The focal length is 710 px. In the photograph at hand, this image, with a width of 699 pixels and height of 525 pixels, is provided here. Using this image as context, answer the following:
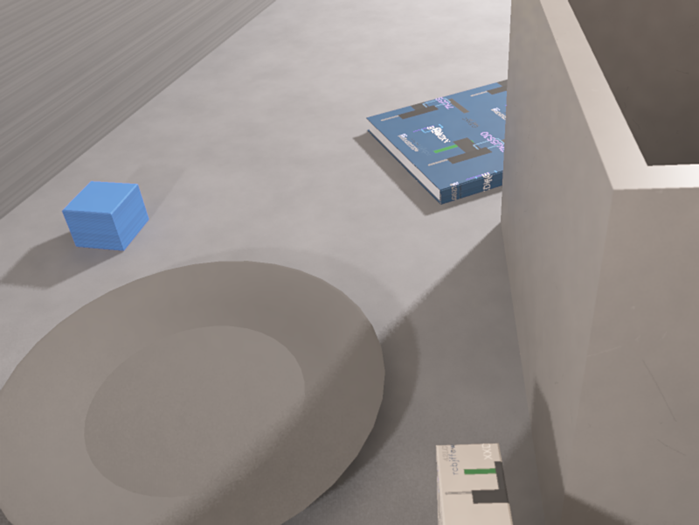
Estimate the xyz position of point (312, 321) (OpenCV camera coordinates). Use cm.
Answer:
(-2.6, 4.1, 49.0)

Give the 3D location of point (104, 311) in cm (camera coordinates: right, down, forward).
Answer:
(-17.5, 3.5, 51.0)

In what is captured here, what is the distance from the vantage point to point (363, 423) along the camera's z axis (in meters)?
0.405

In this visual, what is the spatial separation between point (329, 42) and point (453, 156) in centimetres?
36.8

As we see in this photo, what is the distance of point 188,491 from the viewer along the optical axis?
1.313 ft

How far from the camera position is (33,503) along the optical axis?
1.268 feet

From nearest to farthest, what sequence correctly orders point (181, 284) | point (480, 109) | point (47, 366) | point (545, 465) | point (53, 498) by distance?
point (545, 465)
point (53, 498)
point (47, 366)
point (181, 284)
point (480, 109)

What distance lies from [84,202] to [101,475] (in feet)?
0.855

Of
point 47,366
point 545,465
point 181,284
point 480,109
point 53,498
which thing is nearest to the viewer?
point 545,465

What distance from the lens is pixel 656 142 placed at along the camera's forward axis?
1.692ft

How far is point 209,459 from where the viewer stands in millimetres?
416

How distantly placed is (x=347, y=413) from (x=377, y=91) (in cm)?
47.7

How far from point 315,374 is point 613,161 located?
274 mm

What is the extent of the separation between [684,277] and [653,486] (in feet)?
0.374

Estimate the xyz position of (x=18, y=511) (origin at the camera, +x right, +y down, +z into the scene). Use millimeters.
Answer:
(-176, 132, 379)

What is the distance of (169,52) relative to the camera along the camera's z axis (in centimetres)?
86.1

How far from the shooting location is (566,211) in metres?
0.292

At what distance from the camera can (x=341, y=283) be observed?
21.23 inches

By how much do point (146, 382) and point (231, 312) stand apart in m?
0.078

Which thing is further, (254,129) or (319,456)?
(254,129)

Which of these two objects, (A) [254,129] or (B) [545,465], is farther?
(A) [254,129]

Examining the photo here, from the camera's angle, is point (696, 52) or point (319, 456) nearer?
point (319, 456)

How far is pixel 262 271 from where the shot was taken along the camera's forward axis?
20.72 inches
